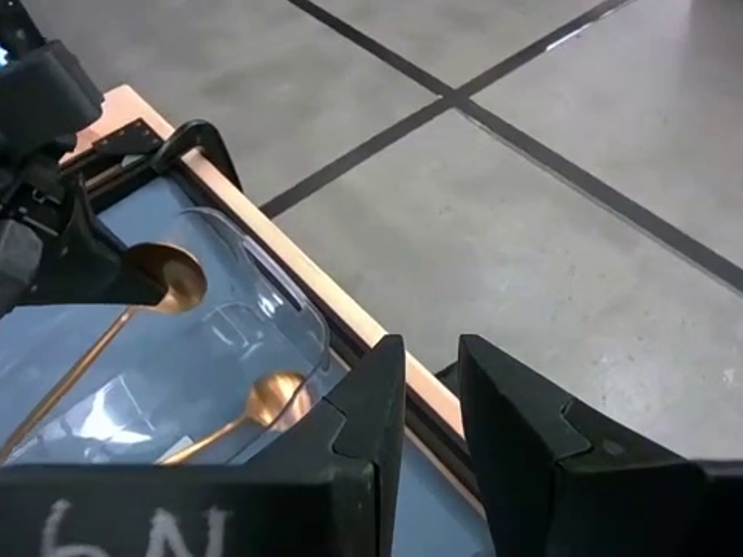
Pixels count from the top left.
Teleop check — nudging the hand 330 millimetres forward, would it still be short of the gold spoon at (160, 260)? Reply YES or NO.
NO
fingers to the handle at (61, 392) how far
about 406 millimetres
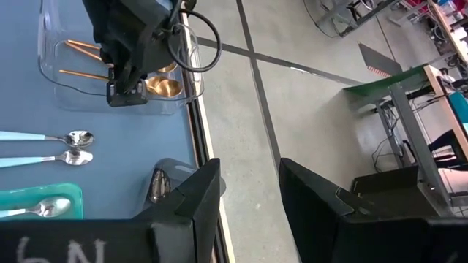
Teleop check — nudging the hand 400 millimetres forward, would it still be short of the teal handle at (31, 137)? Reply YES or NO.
NO
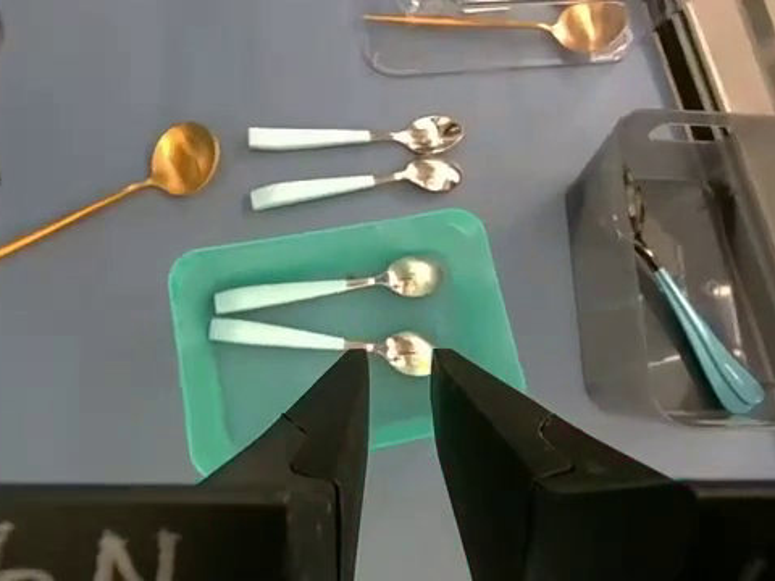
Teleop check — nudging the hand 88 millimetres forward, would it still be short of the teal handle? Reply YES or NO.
YES
